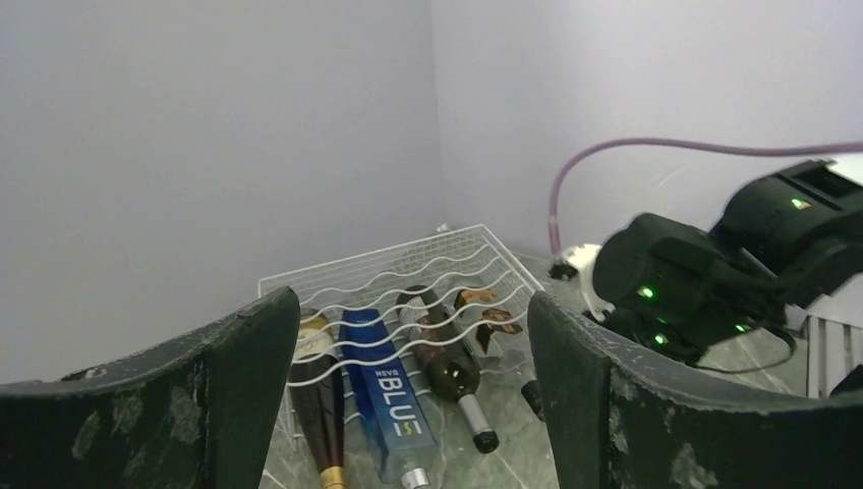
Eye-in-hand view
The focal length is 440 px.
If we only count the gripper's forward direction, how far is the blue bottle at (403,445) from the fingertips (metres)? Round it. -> 0.05
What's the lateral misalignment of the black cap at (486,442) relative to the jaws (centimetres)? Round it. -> right: 7
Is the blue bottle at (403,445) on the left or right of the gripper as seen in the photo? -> left
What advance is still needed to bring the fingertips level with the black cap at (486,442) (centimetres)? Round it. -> 7
